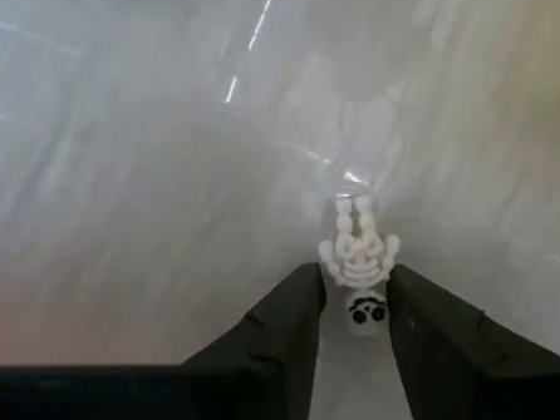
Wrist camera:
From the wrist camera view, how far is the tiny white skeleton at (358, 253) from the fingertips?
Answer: Measured from the fingertips, the tiny white skeleton at (358, 253) is 1.6 centimeters away.
